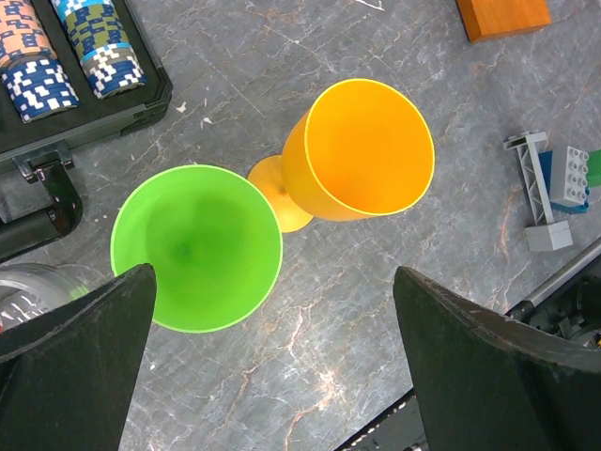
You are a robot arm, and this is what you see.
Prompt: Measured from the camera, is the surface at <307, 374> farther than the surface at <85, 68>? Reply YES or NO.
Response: YES.

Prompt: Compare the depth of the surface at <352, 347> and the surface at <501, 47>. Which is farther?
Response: The surface at <501, 47>.

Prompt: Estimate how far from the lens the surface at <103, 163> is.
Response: 33.6 cm.

